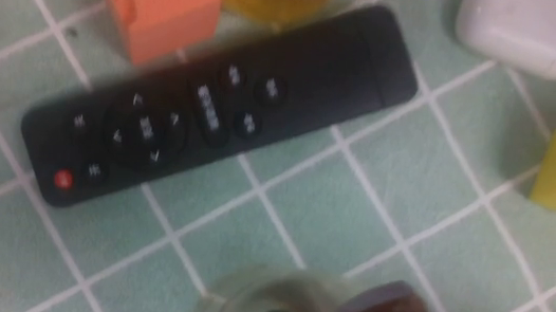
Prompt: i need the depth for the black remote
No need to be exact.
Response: About 25 cm from the camera.

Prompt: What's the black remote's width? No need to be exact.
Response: Something like 4 cm.

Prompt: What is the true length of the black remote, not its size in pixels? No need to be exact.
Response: It measures roughly 16 cm.

